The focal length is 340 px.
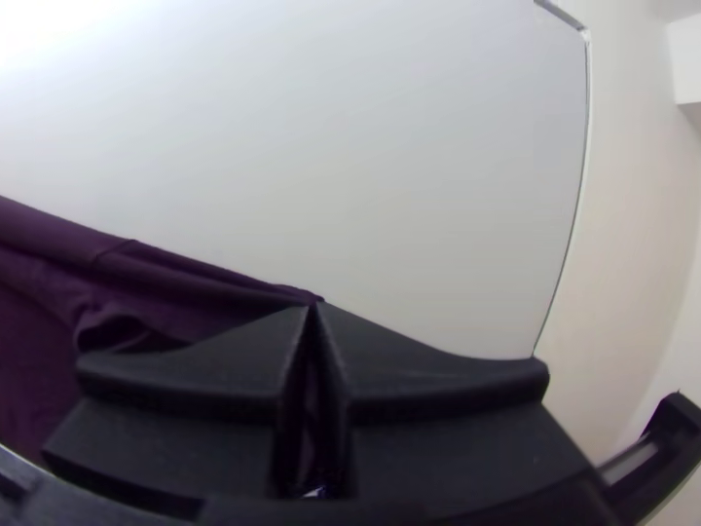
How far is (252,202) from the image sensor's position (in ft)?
1.80

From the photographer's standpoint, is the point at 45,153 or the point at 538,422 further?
the point at 45,153

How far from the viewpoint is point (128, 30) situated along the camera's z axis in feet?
1.39

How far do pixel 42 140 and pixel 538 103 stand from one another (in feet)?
3.62

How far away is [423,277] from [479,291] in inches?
5.78

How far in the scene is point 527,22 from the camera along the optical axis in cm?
58.4

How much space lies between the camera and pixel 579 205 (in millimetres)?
699

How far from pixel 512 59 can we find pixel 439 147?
12.34 inches

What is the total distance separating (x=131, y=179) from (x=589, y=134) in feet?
3.45

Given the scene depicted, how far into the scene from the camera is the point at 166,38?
45.1 centimetres

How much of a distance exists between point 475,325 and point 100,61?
0.97m

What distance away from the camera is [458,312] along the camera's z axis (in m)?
0.69

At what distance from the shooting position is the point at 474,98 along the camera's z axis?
0.60 m

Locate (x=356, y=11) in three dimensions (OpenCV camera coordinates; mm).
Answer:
(25, -483, 514)

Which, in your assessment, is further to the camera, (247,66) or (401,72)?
(401,72)

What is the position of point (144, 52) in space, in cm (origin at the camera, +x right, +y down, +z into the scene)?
(-38.4, -39.1, 44.8)

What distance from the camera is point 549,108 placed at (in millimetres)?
631

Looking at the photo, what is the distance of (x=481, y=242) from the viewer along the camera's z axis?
65.2cm

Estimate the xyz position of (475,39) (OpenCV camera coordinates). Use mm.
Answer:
(289, -472, 573)

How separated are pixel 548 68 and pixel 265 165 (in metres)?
0.71

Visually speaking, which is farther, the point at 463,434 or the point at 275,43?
the point at 275,43
